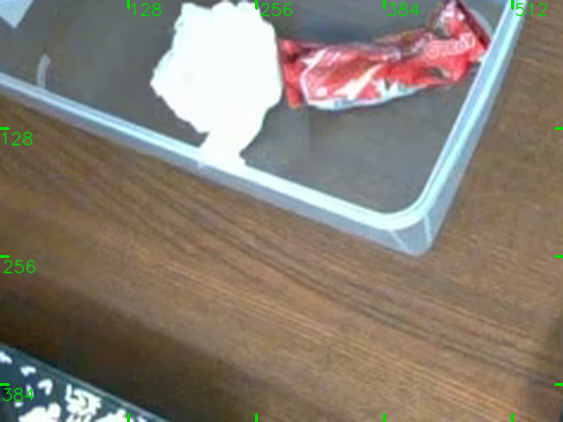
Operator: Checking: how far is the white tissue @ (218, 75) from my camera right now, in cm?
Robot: 45.1 centimeters
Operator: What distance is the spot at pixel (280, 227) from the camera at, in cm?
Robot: 44.1 centimeters
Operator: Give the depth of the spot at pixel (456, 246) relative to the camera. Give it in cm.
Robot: 41.0 centimeters
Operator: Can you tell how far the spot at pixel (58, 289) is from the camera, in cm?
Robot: 46.7 centimeters
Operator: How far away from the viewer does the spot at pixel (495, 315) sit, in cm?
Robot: 39.3 centimeters
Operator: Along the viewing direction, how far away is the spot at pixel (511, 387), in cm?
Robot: 38.0 centimeters
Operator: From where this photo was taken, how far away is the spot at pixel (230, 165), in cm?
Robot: 38.7 centimeters
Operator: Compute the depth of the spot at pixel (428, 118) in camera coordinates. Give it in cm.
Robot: 43.2 centimeters
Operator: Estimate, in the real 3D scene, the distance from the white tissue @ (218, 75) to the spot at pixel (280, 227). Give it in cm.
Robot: 9.5 centimeters
